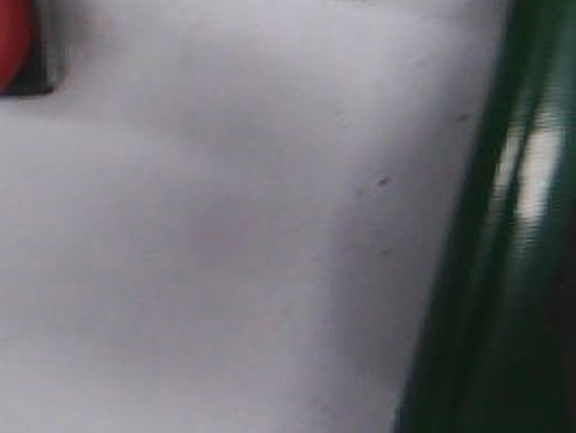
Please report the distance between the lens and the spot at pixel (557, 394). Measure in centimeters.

24.0 centimeters

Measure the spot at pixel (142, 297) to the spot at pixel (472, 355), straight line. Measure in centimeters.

10.3 centimeters

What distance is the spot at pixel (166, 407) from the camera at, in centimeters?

30.6 centimeters

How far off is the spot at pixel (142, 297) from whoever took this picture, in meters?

0.302 meters

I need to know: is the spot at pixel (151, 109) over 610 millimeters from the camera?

nope

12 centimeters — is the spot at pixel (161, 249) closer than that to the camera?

nope

